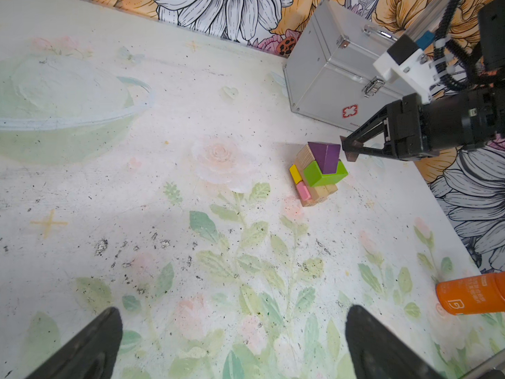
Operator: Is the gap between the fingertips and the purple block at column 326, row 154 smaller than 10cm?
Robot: no
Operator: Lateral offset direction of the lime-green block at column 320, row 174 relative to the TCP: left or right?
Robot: right
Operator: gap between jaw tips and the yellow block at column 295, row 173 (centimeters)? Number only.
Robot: 33.6
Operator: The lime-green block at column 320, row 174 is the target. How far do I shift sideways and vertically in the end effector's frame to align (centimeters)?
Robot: right: 13.2, then down: 5.1
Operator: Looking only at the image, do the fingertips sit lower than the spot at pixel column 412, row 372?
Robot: no
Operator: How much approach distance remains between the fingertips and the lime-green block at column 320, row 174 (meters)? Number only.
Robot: 0.259
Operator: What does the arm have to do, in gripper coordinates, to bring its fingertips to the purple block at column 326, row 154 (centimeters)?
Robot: right: 13.9, then down: 2.4, then forward: 26.5
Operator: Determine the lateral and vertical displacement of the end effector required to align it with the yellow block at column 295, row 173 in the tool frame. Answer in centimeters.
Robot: right: 10.9, then down: 7.0
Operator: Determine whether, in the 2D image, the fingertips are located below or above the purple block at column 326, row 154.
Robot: below
